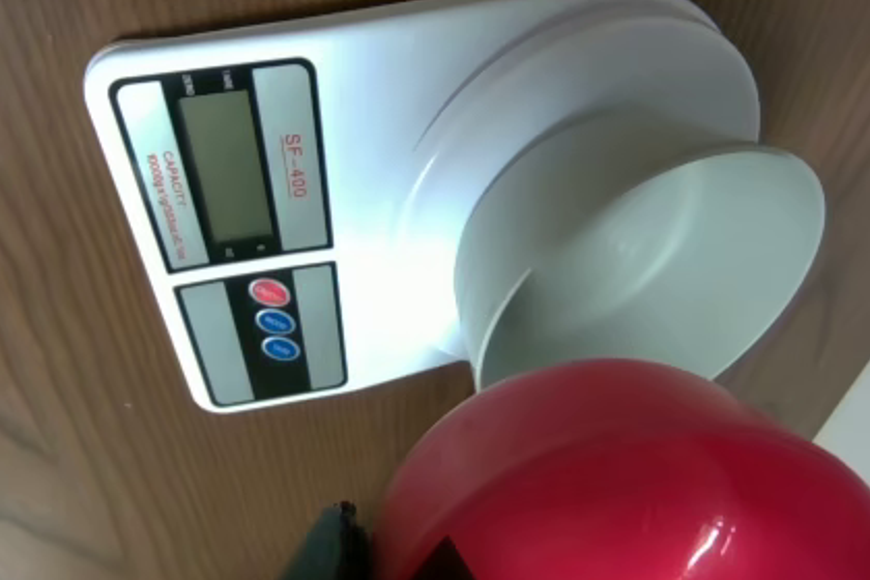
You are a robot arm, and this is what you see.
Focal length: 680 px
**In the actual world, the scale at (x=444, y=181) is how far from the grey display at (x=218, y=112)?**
about 69 mm

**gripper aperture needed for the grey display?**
about 19 mm

